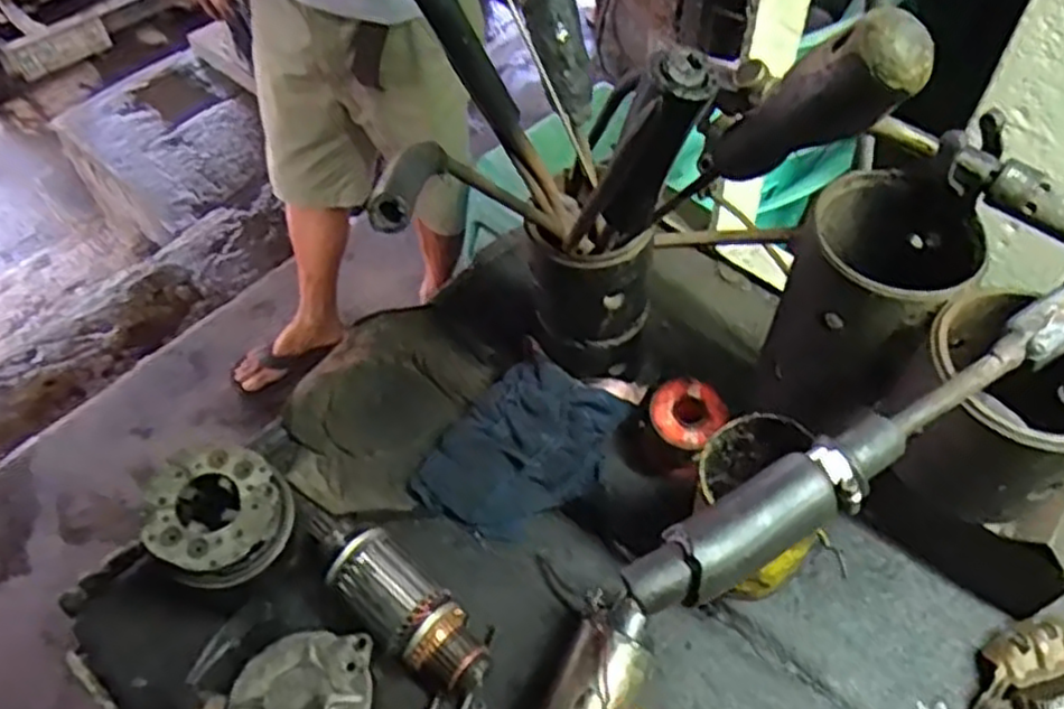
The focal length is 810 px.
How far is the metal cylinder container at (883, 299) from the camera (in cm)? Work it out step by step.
Edge pixels: (942, 186), (756, 408)
Physical size ≈ 16.1 cm
Size in pixels = √((942 - 756)² + (408 - 186)²) = 290 px
Depth = focal length · physical size / size in pixels = 810 · 16.1 / 290 = 45.0 cm
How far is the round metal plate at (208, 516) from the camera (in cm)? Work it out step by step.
Edge pixels: (146, 516), (296, 516)
Physical size ≈ 8.6 cm
Size in pixels = 296 - 146 = 150 px
Depth = focal length · physical size / size in pixels = 810 · 8.6 / 150 = 46.4 cm
